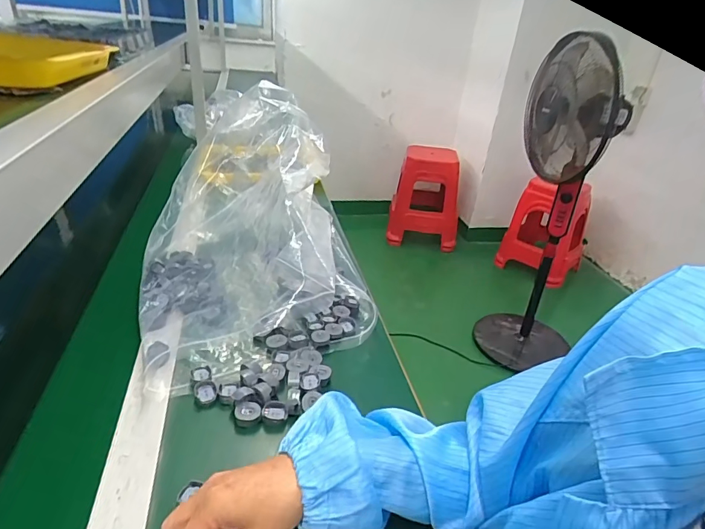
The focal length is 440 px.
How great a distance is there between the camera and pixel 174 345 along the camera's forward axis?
0.565 meters

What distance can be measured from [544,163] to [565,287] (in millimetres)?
988

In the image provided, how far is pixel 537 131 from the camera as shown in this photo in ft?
4.531

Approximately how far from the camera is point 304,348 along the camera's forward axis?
1.973 feet

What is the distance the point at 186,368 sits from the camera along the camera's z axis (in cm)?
54.7

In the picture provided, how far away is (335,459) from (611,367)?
0.215 meters

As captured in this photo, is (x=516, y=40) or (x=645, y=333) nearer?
(x=645, y=333)

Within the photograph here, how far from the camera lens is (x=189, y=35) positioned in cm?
118.1

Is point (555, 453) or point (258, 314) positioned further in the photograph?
point (258, 314)

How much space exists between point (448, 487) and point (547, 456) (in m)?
0.112

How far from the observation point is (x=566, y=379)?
0.318 m

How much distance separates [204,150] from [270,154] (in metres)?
0.136

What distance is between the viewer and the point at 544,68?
133.1cm

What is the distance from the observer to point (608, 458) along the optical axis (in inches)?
9.15

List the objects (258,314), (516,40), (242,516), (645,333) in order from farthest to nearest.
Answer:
1. (516,40)
2. (258,314)
3. (242,516)
4. (645,333)

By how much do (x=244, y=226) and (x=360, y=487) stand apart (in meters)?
0.597

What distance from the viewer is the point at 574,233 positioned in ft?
7.029

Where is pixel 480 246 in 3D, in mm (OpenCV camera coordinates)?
(726, -104, 2507)

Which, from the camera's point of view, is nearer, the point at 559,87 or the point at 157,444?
the point at 157,444

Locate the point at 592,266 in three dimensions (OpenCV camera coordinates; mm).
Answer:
(1256, 11, 2317)

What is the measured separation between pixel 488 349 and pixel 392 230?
0.908 metres

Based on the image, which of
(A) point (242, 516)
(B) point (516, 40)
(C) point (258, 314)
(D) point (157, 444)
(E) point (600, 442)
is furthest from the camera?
(B) point (516, 40)

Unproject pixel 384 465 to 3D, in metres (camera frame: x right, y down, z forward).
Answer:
(0.027, 0.171, 0.377)
